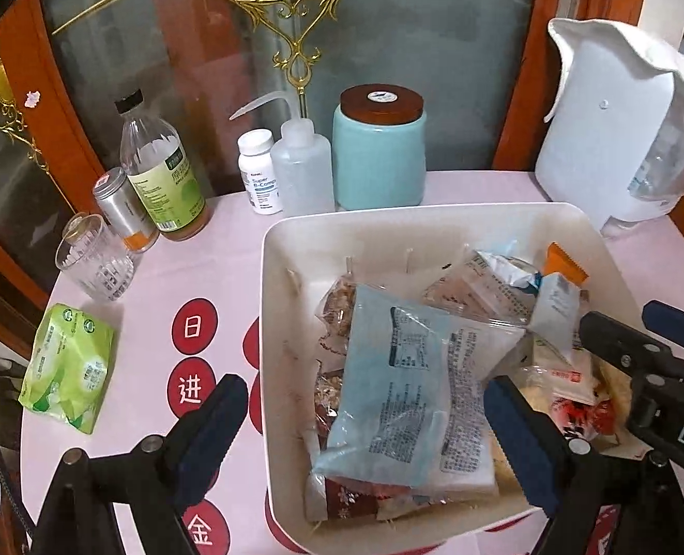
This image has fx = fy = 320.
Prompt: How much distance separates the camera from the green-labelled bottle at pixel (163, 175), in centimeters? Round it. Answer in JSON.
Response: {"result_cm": 29}

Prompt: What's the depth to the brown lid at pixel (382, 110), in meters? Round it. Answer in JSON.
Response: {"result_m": 0.27}

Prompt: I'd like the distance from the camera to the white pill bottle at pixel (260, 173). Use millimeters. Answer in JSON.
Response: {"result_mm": 328}

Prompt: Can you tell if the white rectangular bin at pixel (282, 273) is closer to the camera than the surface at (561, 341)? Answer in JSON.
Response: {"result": false}

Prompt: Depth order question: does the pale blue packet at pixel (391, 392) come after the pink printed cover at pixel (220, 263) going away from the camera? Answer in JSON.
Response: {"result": false}

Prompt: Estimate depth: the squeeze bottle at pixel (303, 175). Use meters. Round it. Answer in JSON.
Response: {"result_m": 0.30}

